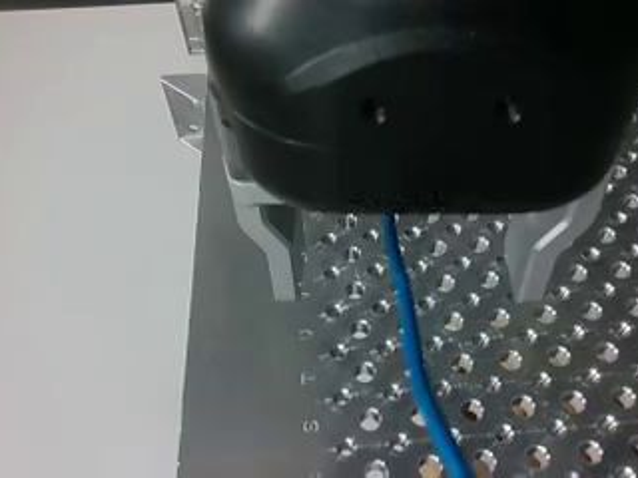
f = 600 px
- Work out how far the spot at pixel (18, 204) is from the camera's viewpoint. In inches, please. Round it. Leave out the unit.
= 14
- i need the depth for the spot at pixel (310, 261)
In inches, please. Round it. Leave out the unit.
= 11
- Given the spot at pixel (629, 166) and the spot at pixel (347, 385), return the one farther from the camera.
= spot at pixel (629, 166)
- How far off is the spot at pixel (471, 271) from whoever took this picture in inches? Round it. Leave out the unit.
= 11
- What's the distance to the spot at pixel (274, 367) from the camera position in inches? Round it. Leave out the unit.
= 10
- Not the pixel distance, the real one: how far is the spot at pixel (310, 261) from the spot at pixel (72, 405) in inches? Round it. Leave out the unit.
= 5
